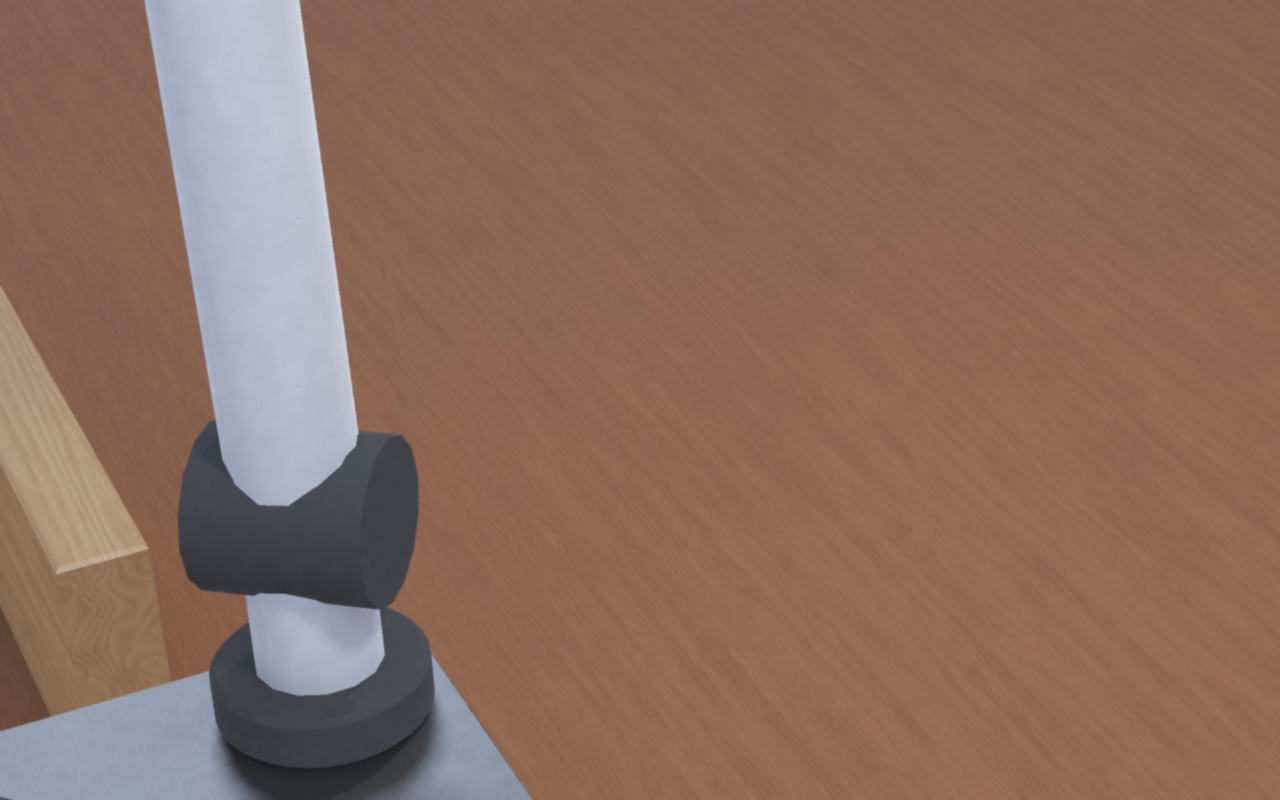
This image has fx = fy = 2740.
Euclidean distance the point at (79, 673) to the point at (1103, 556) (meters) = 1.06
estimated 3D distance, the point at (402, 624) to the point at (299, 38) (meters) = 0.41
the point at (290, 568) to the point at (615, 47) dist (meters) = 2.61
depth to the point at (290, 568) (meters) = 1.54
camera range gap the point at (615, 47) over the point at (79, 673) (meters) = 1.64
